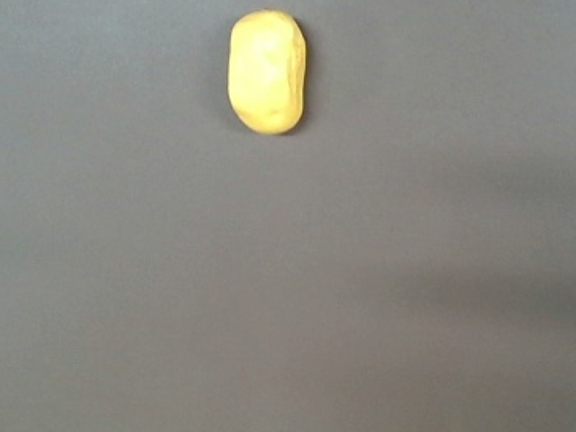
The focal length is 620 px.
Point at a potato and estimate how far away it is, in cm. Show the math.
Pixel: (266, 70)
Edge pixels: (263, 133), (270, 9)
Size in the image = sqrt((270 - 263)**2 + (133 - 9)**2) = 124 px
Physical size ~ 9.2 cm
Depth = focal length * physical size / size in the image = 620 * 9.2 / 124 = 46.0 cm
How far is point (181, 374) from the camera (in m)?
0.592
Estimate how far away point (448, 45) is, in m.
0.493
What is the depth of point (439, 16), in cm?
48.7
